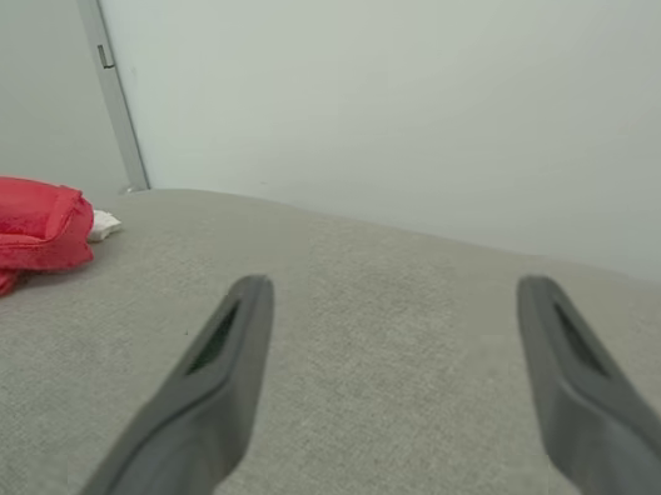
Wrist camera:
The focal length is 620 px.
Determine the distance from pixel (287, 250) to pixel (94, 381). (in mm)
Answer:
The distance of pixel (287, 250) from pixel (94, 381) is about 173 millimetres.
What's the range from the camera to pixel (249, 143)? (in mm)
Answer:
The range from the camera to pixel (249, 143) is 835 millimetres.
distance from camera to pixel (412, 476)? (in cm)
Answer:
The camera is separated from pixel (412, 476) by 23.9 centimetres.
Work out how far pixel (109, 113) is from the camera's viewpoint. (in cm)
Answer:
The distance between the lens and pixel (109, 113) is 96.8 centimetres.
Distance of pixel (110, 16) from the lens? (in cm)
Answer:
The distance between the lens and pixel (110, 16) is 92.4 centimetres.
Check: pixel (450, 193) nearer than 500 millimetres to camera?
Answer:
Nope
